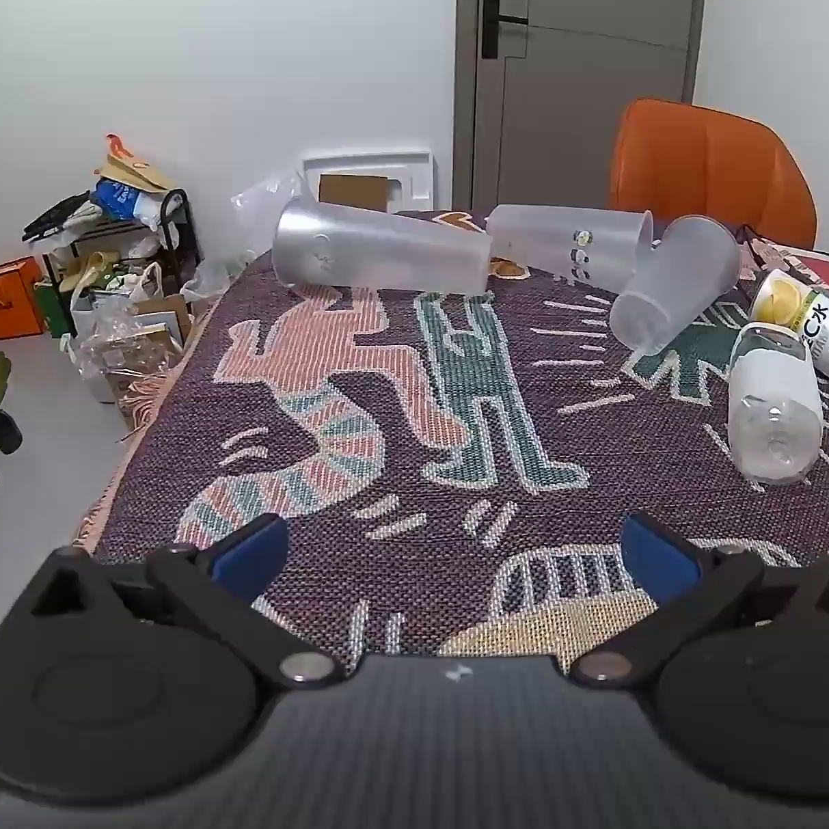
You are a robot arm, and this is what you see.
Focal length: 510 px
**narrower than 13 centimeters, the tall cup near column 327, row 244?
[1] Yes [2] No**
1

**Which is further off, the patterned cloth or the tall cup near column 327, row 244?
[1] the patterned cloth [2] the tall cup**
2

